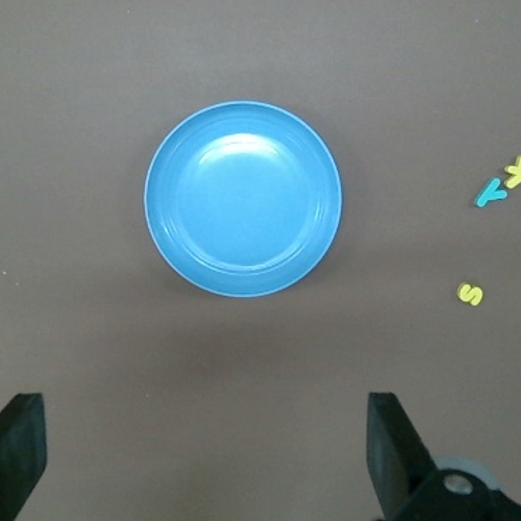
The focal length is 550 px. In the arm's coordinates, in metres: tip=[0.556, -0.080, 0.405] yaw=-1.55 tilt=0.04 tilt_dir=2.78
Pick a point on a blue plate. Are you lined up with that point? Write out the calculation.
Blue plate: pixel (242, 189)
Spot straight below the gripper: (238, 211)
Offset right in the image ≈ 0.004 m
Offset up in the image ≈ 0.023 m
Image right, in the arm's axes = (cos(yaw), sin(yaw)) = (cos(-1.55), sin(-1.55)) = (0.021, -1.000)
Image up, in the arm's axes = (-sin(yaw), cos(yaw)) = (1.000, 0.021)
Move = offset right * image right + offset up * image up = 0.004 * (0.021, -1.000) + 0.023 * (1.000, 0.021) = (0.023, -0.004) m
New position = tip + move = (0.556, -0.080) + (0.023, -0.004) = (0.579, -0.084) m
Length of the move = sqrt(0.023^2 + (-0.004)^2) = 0.023 m
Lined up (within 0.02 m)? 0.023 >= 0.02, so no
